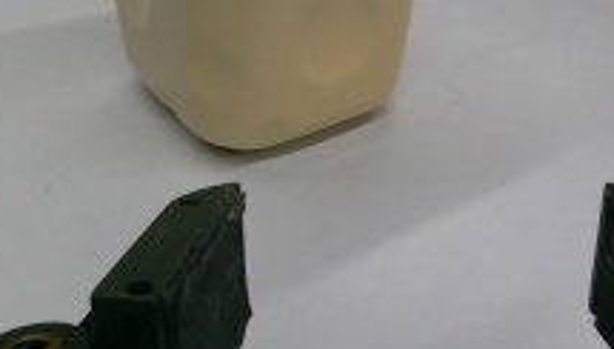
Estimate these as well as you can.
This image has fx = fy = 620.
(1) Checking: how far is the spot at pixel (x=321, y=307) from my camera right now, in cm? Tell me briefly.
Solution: Depth: 16.7 cm.
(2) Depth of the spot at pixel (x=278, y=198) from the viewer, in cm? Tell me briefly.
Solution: Depth: 20.2 cm.
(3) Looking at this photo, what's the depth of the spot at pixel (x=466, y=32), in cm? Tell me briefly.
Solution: Around 30.5 cm.
